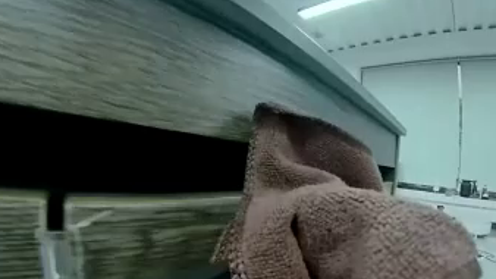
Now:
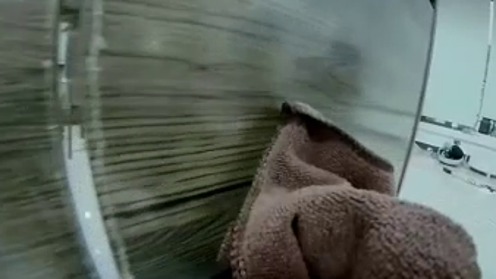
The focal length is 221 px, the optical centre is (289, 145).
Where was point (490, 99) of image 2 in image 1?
[468, 160]
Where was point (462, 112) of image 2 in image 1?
[442, 177]
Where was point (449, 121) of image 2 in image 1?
[430, 185]
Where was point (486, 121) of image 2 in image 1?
[466, 183]
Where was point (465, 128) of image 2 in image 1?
[447, 190]
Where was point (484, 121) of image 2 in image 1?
[465, 183]
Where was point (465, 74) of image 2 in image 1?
[441, 139]
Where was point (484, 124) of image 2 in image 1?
[465, 186]
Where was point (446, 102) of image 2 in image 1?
[426, 167]
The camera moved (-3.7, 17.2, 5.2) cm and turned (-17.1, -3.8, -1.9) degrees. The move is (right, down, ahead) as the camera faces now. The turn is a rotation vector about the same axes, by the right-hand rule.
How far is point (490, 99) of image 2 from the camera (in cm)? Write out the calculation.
Same point in image 1: (468, 160)
Lens distortion: too large to triangulate
Depth by eye ≈ 249.8 cm
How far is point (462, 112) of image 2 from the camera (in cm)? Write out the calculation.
Same point in image 1: (442, 177)
Lens distortion: too large to triangulate
Depth by eye ≈ 280.4 cm
